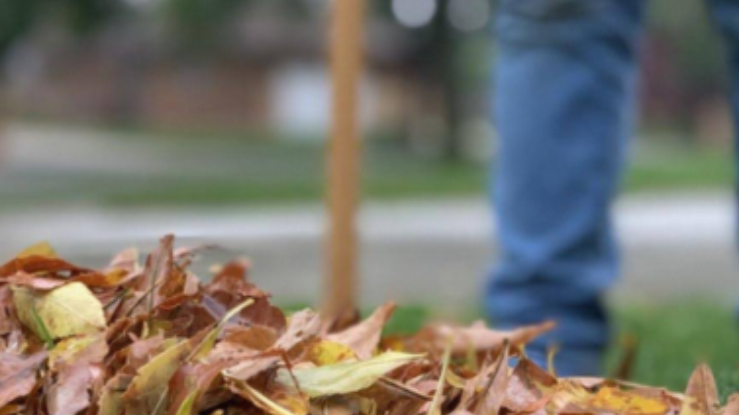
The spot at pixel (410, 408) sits 82.2 cm from the camera.
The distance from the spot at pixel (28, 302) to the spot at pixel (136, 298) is 4.9 cm.
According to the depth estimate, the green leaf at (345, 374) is 82.6 cm from the camera.
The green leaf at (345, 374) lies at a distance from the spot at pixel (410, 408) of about 3.1 cm.
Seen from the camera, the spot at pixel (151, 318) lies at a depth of 86.6 cm.
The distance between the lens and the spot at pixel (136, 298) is 88.1 cm.
